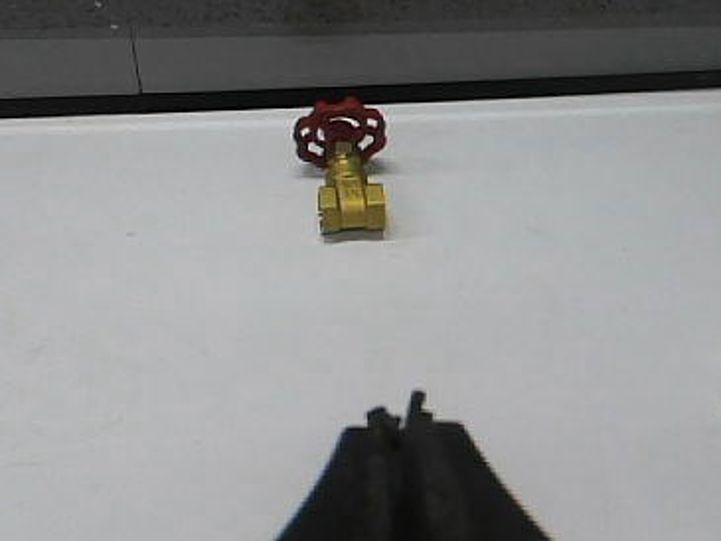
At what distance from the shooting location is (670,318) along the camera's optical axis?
46.8 cm

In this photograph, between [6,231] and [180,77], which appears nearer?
[6,231]

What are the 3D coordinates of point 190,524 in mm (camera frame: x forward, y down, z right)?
(377, 98, -65)

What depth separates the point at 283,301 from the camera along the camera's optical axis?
47.4 cm

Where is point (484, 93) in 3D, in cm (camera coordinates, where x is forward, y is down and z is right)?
(63.2, -11.6, 8.2)

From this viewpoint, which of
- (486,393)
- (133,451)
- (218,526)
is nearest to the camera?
(218,526)

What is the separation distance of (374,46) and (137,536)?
1.103 ft

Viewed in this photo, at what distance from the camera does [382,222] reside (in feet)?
1.65

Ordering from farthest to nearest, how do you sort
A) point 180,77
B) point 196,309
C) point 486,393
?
point 180,77 > point 196,309 > point 486,393

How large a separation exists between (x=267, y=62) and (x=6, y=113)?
0.522ft

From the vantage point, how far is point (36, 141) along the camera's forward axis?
0.57 m

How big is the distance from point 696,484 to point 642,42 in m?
0.33

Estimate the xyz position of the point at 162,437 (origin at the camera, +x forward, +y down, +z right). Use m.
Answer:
(0.408, 0.070, -0.082)

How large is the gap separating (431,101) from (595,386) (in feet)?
0.86

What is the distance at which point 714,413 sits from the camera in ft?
1.38

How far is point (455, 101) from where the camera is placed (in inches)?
24.35

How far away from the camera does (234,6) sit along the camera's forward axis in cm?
55.9

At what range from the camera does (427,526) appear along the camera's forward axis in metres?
0.10

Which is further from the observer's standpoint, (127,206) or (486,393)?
(127,206)

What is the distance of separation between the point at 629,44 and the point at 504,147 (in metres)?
0.12

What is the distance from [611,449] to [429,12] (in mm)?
293

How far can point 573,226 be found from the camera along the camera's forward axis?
0.52 meters
